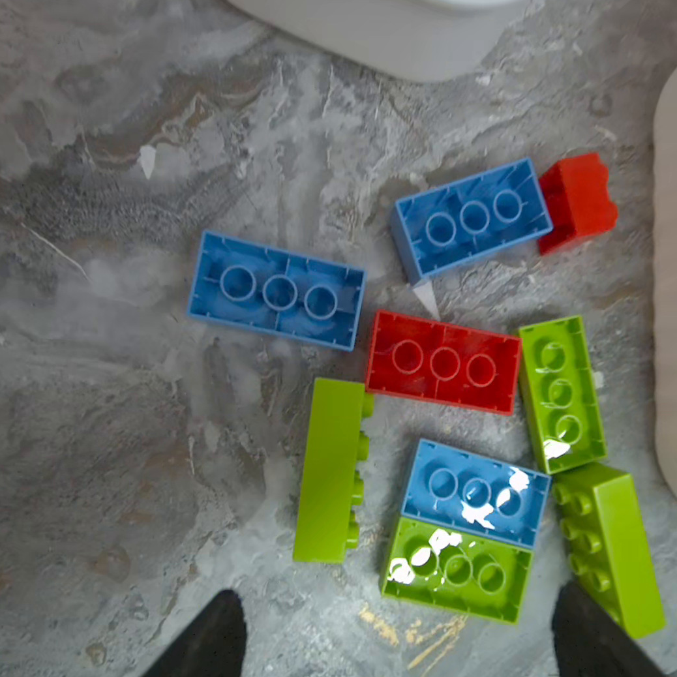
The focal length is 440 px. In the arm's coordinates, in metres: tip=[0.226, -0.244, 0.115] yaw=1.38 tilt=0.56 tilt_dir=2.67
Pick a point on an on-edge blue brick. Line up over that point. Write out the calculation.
On-edge blue brick: pixel (265, 289)
Spot straight below the gripper: (358, 516)
Error right in the picture ≈ -0.036 m
Error up in the picture ≈ 0.083 m
Picture right, in the arm's axes = (cos(yaw), sin(yaw)) = (cos(1.38), sin(1.38)) = (0.190, 0.982)
Picture up, in the arm's axes = (-sin(yaw), cos(yaw)) = (-0.982, 0.190)
Move = error right × picture right + error up × picture up = -0.036 × (0.190, 0.982) + 0.083 × (-0.982, 0.190) = (-0.088, -0.020) m
Target = tip + move = (0.226, -0.244) + (-0.088, -0.020) = (0.138, -0.264) m
Length of the move = √((-0.088)² + (-0.020)²) = 0.090 m
Lined up before the move (within 0.02 m)? 0.090 ≥ 0.02, so no
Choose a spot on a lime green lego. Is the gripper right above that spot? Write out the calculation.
Lime green lego: pixel (343, 404)
Spot straight below the gripper: (358, 516)
Error right in the picture ≈ -0.006 m
Error up in the picture ≈ 0.041 m
Picture right, in the arm's axes = (cos(yaw), sin(yaw)) = (cos(1.38), sin(1.38)) = (0.190, 0.982)
Picture up, in the arm's axes = (-sin(yaw), cos(yaw)) = (-0.982, 0.190)
Move = error right × picture right + error up × picture up = -0.006 × (0.190, 0.982) + 0.041 × (-0.982, 0.190) = (-0.041, 0.002) m
Target = tip + move = (0.226, -0.244) + (-0.041, 0.002) = (0.185, -0.242) m
Length of the move = √((-0.041)² + 0.002²) = 0.041 m
Lined up (within 0.02 m)? 0.041 ≥ 0.02, so no
